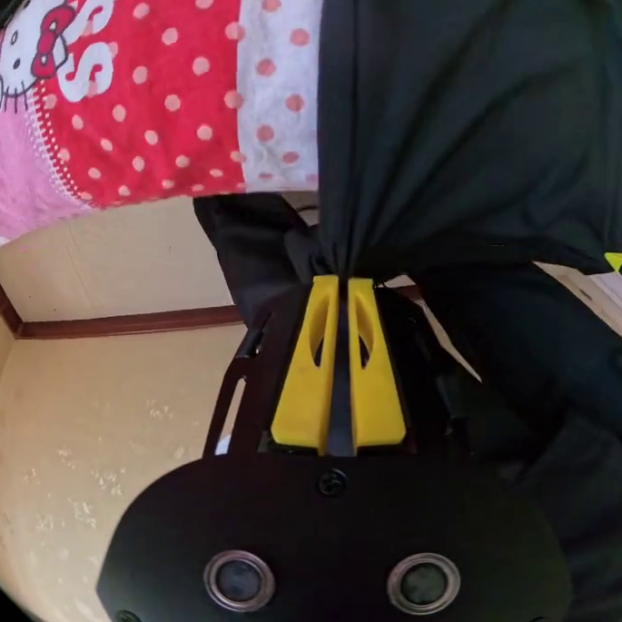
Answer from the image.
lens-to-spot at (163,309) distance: 1197 mm
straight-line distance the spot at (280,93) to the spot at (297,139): 31 mm
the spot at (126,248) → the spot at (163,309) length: 359 mm
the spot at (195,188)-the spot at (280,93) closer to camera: The spot at (280,93)
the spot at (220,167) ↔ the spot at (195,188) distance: 30 mm
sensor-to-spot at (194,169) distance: 140 mm
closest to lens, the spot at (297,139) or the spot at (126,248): The spot at (297,139)
